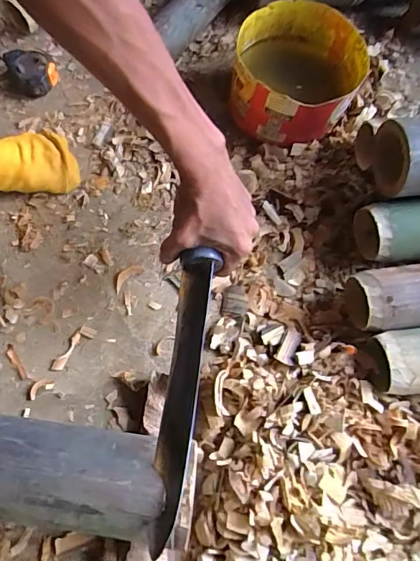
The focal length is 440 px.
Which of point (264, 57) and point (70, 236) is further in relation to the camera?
point (264, 57)

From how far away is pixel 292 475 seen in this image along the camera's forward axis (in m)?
0.432

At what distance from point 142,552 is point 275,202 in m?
0.370

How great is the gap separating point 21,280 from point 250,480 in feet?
1.034

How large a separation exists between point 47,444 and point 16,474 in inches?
1.18

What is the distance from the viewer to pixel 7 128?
0.550 meters

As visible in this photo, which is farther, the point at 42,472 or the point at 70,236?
the point at 70,236

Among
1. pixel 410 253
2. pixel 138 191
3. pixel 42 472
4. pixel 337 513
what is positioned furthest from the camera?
pixel 138 191

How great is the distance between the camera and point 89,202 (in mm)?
528

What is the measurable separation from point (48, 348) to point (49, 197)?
0.181 metres

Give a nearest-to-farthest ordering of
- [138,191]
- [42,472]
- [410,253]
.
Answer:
1. [42,472]
2. [410,253]
3. [138,191]

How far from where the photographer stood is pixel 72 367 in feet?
1.554

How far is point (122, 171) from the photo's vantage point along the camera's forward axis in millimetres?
541

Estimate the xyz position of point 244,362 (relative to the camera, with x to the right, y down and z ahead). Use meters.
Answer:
(0.034, 0.082, 0.474)

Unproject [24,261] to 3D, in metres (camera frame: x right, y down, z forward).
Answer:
(-0.217, -0.022, 0.503)

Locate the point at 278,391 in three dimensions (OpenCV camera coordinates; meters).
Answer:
(0.065, 0.105, 0.452)

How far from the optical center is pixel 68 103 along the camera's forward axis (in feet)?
1.872

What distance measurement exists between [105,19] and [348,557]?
1.518 feet

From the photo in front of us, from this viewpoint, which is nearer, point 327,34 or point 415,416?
point 415,416

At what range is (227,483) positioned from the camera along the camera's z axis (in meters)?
0.437

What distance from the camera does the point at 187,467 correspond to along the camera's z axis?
1.170 feet

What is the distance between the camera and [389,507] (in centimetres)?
43.8

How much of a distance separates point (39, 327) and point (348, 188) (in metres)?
0.390
